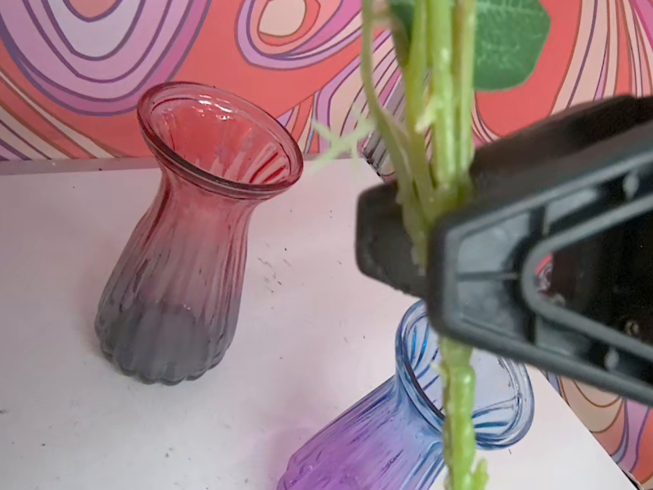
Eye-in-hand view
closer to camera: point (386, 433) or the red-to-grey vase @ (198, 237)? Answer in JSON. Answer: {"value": "point (386, 433)"}
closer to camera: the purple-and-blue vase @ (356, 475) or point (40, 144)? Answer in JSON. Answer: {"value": "purple-and-blue vase @ (356, 475)"}
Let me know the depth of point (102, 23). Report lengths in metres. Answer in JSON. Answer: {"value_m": 0.533}
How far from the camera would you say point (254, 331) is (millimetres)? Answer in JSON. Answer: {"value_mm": 511}
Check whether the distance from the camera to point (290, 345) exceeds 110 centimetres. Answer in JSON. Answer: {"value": false}
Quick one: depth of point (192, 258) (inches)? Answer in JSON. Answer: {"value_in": 14.4}
